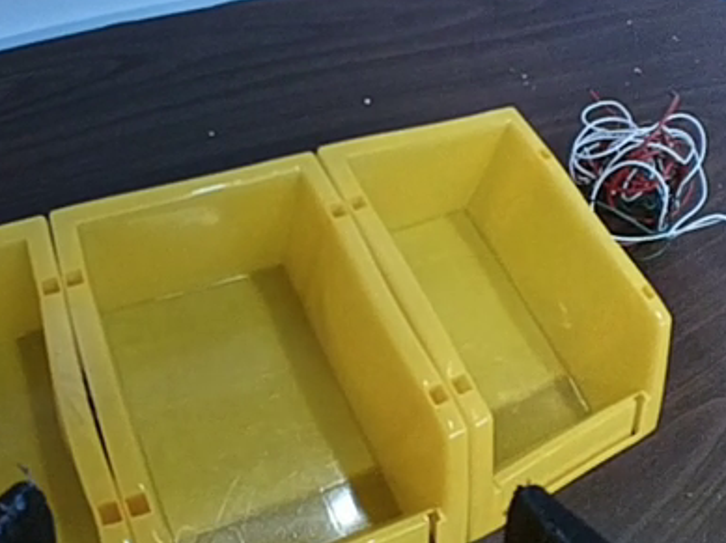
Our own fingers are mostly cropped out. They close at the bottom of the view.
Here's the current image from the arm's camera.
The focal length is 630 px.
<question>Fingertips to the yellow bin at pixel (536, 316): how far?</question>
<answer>approximately 273 millimetres</answer>
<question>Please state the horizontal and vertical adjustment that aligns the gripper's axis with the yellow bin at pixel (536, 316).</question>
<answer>right by 143 millimetres / down by 105 millimetres</answer>
